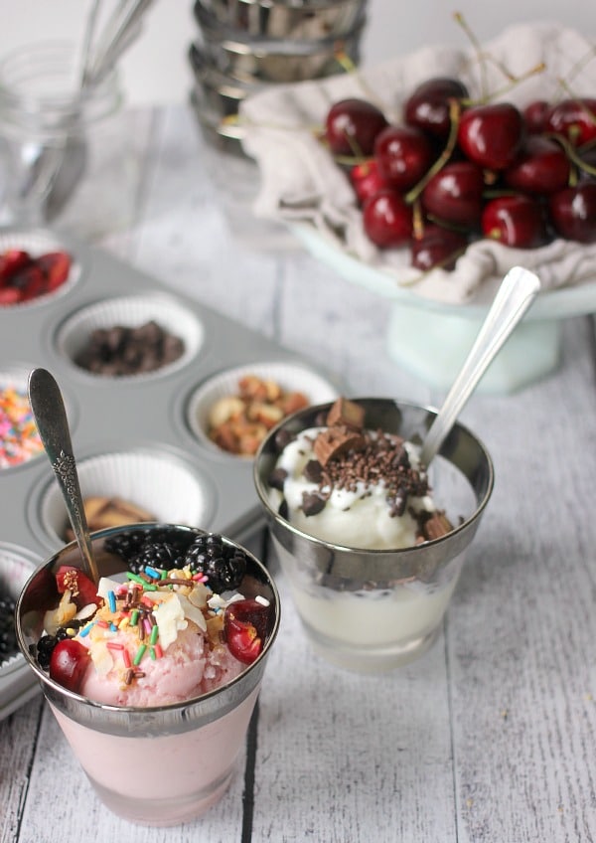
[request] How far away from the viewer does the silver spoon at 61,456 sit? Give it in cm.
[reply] 53.2 cm
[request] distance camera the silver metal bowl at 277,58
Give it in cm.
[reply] 75.8 cm
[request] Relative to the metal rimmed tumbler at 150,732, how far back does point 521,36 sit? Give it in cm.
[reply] 25.8 cm
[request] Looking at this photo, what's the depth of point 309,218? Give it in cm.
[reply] 69.5 cm
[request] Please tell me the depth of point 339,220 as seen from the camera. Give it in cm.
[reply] 68.7 cm
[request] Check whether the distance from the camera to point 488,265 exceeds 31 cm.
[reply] Yes
